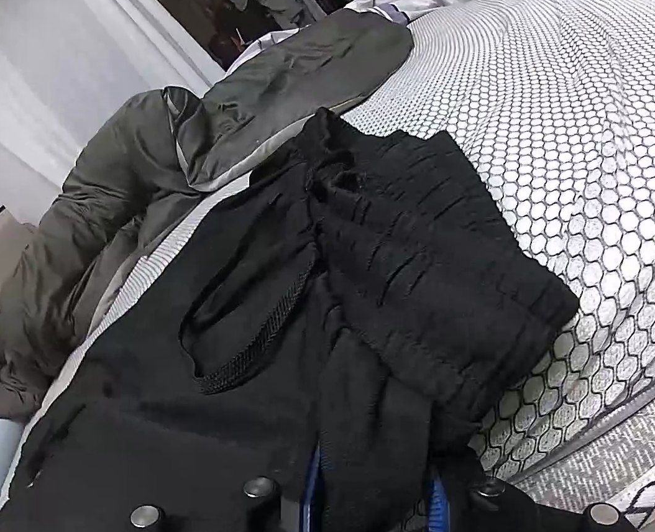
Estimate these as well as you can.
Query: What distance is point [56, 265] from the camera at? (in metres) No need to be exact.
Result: 0.79 metres
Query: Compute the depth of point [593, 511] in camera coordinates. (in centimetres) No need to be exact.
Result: 5 centimetres
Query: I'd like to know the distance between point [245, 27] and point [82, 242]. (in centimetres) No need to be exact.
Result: 288 centimetres
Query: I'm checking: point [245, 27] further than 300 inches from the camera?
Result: nope
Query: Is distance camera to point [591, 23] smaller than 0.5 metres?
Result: yep
